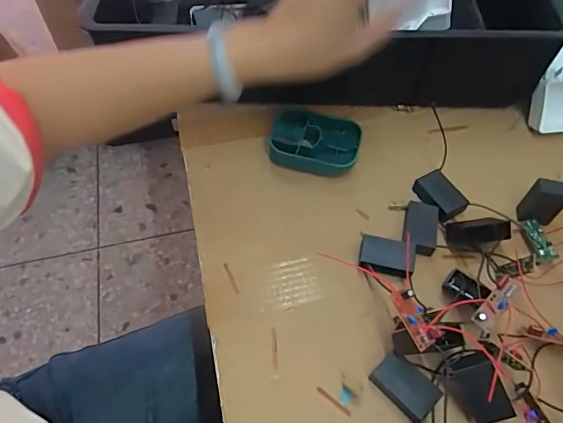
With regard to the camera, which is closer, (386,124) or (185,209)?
(386,124)

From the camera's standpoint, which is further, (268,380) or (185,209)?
(185,209)

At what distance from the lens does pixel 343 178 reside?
45.9 centimetres

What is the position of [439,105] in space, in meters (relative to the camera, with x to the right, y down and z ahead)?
(0.188, -0.126, 0.519)

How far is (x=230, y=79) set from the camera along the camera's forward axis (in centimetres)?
35.1

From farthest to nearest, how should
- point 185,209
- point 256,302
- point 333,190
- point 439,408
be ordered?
point 185,209
point 333,190
point 256,302
point 439,408

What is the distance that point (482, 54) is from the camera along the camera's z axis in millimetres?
450

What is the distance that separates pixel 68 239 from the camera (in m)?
1.266

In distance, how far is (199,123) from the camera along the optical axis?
19.60 inches

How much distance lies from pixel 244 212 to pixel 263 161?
64mm

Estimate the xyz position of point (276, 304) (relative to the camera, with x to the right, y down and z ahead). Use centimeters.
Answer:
(-0.4, 8.2, 38.6)

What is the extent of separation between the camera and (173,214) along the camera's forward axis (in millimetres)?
1320

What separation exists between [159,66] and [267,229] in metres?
0.176

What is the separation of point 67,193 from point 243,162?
3.541 feet

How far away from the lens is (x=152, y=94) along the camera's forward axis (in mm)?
355

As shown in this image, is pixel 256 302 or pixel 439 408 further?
pixel 256 302

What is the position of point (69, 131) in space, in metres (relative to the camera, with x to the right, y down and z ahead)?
(-0.176, -0.066, 0.366)

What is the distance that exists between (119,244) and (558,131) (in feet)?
3.637

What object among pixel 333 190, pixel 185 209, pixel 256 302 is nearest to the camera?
pixel 256 302

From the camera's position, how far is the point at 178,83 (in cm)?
35.0

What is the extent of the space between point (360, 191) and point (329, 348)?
16.5 centimetres

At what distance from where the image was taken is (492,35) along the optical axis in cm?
42.7

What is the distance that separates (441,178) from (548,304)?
14.8cm
